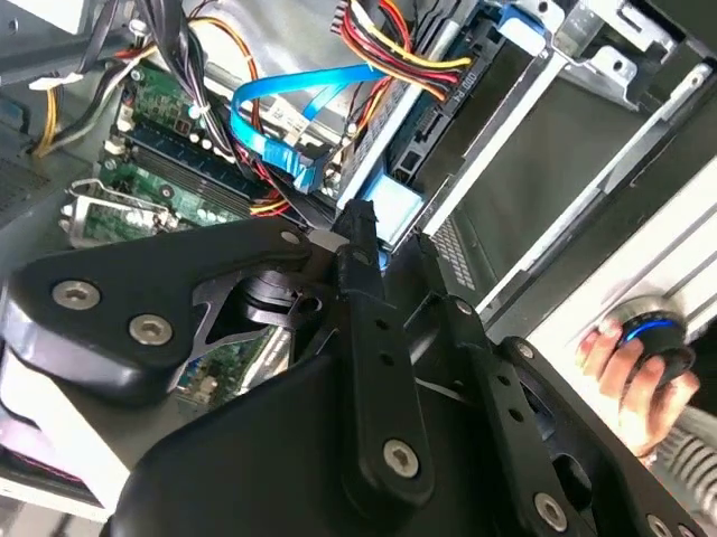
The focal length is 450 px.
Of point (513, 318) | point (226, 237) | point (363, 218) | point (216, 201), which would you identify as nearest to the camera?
point (226, 237)

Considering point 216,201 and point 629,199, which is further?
point 216,201

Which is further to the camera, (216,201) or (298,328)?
(216,201)

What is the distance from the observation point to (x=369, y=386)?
0.073 meters

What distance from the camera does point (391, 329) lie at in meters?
0.091

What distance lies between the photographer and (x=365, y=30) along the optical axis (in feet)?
0.543

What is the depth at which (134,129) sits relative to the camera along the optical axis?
11.71 inches

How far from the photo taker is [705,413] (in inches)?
25.55

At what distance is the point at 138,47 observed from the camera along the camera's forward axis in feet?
0.889

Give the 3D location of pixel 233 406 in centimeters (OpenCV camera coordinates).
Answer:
(-1.8, 2.1, 6.7)

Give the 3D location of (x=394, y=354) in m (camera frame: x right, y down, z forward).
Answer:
(0.007, 0.016, 0.084)

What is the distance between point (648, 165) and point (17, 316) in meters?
0.190

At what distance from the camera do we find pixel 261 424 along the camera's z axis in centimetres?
6.5

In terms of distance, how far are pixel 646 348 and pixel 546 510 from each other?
0.387 metres

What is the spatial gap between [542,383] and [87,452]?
9.4cm

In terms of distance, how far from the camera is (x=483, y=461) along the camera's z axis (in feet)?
0.251

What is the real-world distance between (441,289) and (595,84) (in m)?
0.128
